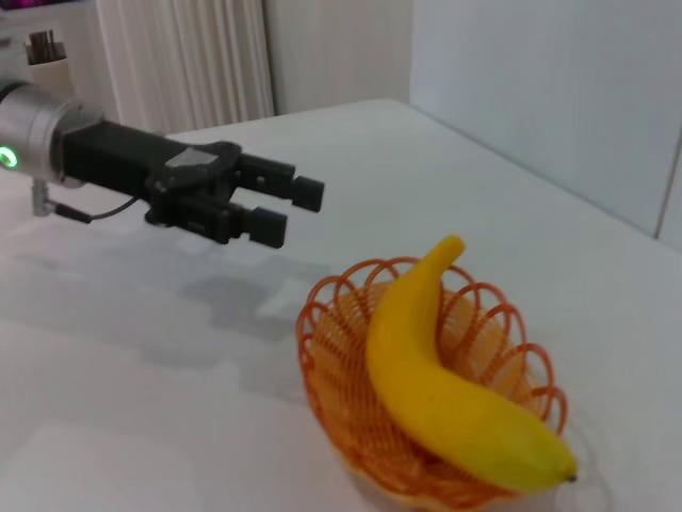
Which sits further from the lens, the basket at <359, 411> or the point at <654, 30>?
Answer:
the point at <654, 30>
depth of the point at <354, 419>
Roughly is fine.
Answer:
approximately 34cm
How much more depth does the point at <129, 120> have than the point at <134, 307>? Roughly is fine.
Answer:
approximately 113cm
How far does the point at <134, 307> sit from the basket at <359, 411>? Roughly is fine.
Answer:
approximately 20cm
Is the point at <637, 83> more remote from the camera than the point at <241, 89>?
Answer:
no
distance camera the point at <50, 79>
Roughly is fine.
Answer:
approximately 167cm
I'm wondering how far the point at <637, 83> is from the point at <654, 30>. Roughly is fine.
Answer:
approximately 4cm
